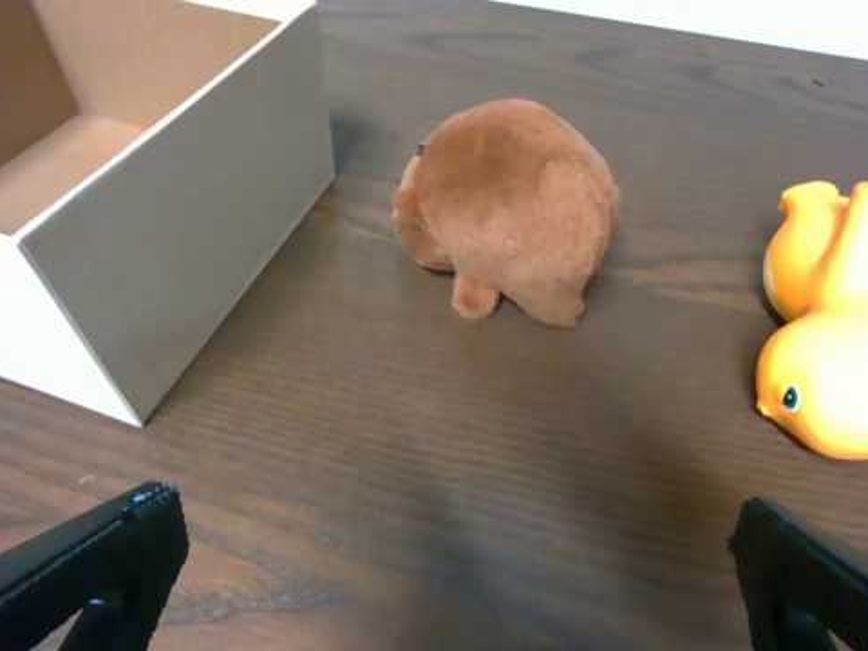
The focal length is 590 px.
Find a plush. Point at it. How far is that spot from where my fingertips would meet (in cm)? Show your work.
Where the fingertips would meet: at (452, 538), depth ≈ 9.5 cm
Plush: at (509, 192), depth ≈ 24.4 cm
Ahead = object depth − fingertip depth = 24.4 − 9.5 = 14.9 cm
Right of the fingertips ≈ 2.3 cm
Down from the fingertips ≈ -8.9 cm
Straight-line distance = √(ahead² + right² + down²) = √(14.9² + 2.3² + (-8.9)²) = 17.5 cm
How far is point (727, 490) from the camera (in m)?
0.24
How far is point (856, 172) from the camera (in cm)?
39.7
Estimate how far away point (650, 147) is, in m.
0.40
